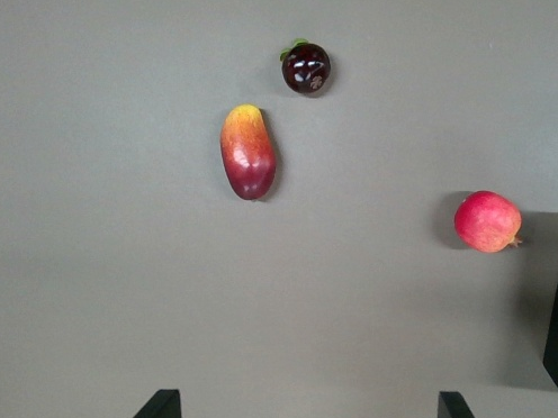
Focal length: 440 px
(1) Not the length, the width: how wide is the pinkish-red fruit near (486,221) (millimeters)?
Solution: 80 mm
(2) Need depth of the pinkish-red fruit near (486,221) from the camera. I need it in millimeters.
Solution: 523 mm
